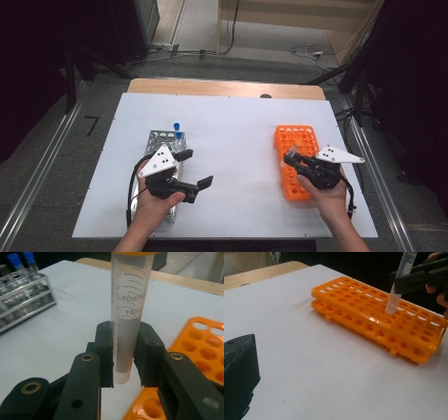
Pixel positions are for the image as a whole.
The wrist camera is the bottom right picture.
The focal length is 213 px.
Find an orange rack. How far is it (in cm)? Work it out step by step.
Pixel: (370, 313)
Edge pixels: (312, 291), (438, 345)
Size in pixels = √((438 − 312)² + (345 − 291)²) = 137 px
True size ≈ 23.9 cm
Distance from the camera = focal length × true size / size in pixels = 213 × 23.9 / 137 = 37.2 cm
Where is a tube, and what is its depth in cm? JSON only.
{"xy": [402, 269], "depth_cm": 28.2}
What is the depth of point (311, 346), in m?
0.350
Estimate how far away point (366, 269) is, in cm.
120.7
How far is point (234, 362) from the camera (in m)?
0.075
